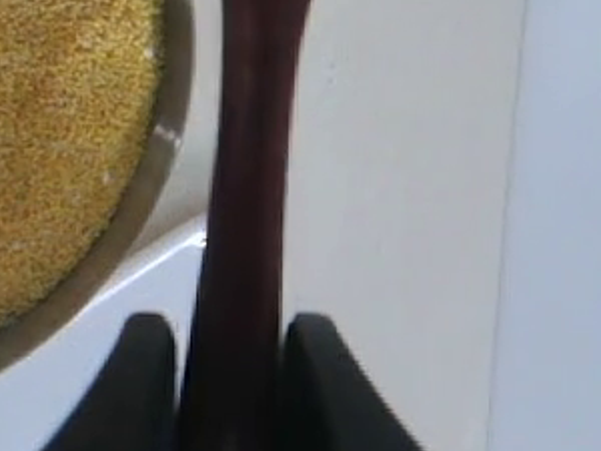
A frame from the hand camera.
Q1. Is pixel <441, 377> out past 100 cm from the camera?
A1. no

Q2. Is pixel <443, 319> out past 150 cm from the camera?
A2. no

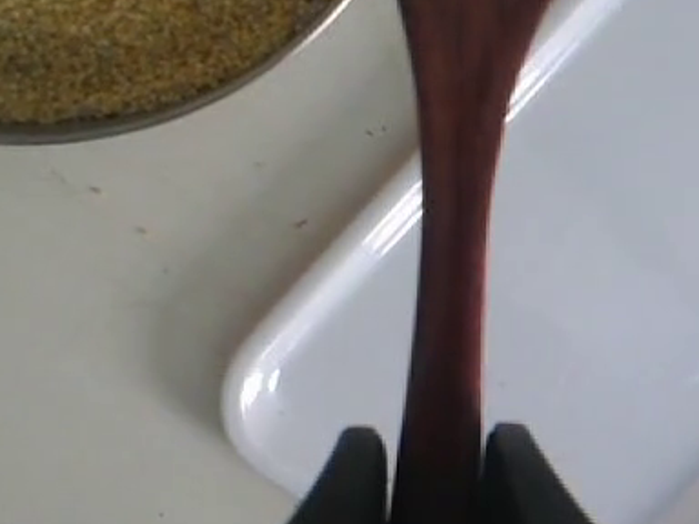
Q3. Is pixel <259, 362> out past 60 cm from the camera?
A3. no

Q4. Is pixel <384, 215> out past 18 cm from the camera?
A4. yes

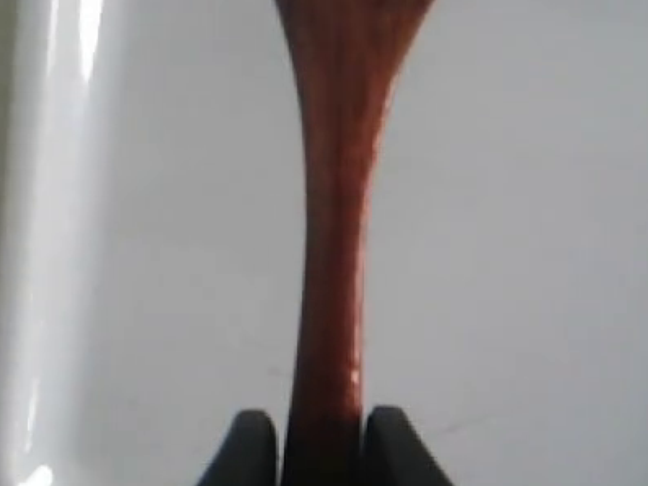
Q5. Is pixel <374, 294> out past 10 cm from the camera?
A5. yes

Q6. Is pixel <95, 379> out past 13 cm from the camera?
A6. yes

